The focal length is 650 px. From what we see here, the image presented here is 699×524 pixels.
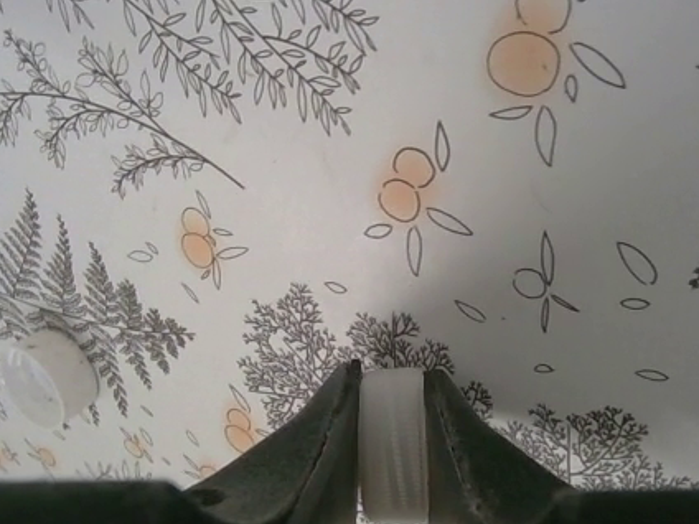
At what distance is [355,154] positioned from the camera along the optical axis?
137mm

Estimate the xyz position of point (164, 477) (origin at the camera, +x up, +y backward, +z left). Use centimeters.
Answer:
(-7.3, -22.1, 6.3)

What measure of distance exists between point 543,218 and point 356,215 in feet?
0.134

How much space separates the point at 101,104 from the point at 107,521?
0.501 feet

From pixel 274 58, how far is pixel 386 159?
32 millimetres

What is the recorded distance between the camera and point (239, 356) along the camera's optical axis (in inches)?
7.02

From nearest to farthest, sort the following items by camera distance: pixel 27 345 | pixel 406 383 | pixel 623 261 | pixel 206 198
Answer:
pixel 623 261 < pixel 406 383 < pixel 206 198 < pixel 27 345

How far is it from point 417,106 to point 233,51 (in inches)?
1.73

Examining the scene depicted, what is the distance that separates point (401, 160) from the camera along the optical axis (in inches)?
5.18

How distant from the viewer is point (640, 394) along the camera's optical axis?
12.4cm

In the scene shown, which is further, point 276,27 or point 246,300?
point 246,300

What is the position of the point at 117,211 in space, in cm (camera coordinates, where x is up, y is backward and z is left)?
(1.3, -18.1, 6.2)

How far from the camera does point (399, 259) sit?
14.1cm

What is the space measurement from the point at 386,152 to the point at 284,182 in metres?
0.027

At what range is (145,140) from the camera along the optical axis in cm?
16.5

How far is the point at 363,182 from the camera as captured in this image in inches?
5.43

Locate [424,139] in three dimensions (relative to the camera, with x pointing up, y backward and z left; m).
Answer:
(0.024, -0.127, -0.015)

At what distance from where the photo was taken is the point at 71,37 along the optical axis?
0.540 feet

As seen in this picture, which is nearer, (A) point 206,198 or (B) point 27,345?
(A) point 206,198

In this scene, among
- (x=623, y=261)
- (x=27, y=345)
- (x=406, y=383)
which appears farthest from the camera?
(x=27, y=345)

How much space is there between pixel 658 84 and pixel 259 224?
9.2cm

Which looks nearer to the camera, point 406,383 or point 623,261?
point 623,261

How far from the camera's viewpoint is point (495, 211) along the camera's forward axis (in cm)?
12.5
